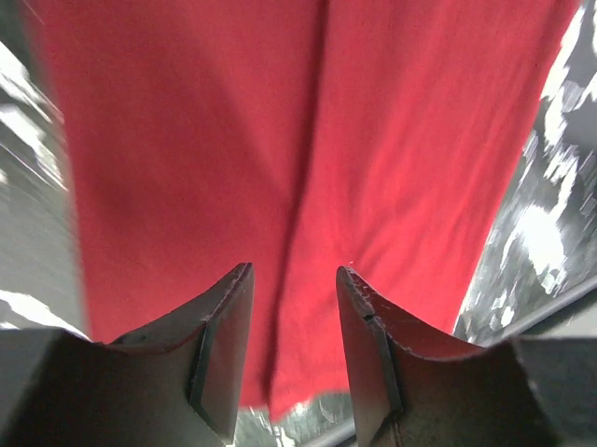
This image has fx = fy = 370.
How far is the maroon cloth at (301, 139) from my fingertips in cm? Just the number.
6.0

